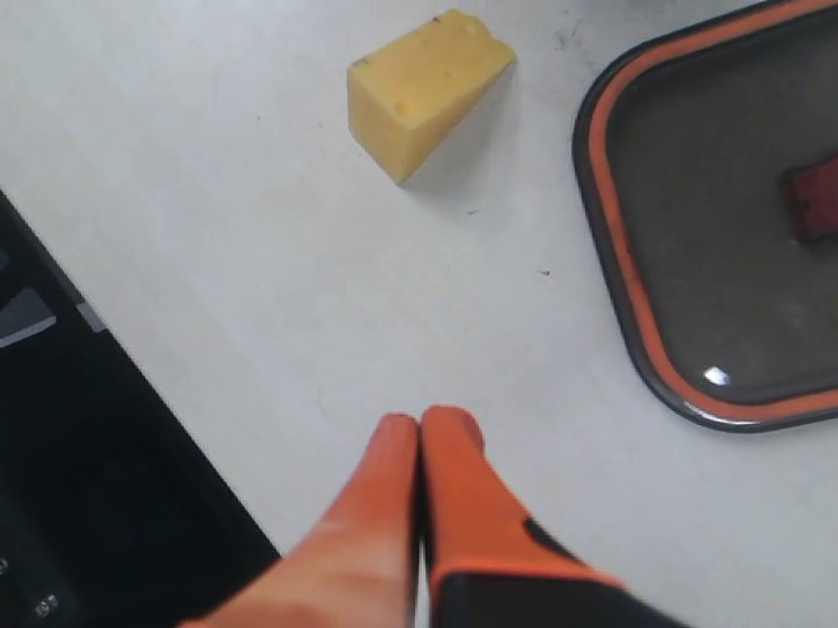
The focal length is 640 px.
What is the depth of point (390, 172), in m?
0.270
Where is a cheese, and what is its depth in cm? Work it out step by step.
Location: (414, 88)
Edges: (381, 50), (460, 121)
Apparent size = √((460 - 381)² + (121 - 50)²) = 106 px
True size ≈ 4.2 cm
Depth = focal length · true size / apparent size = 640 · 4.2 / 106 = 25.4 cm
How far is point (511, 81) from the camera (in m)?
0.268
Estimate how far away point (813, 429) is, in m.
0.247
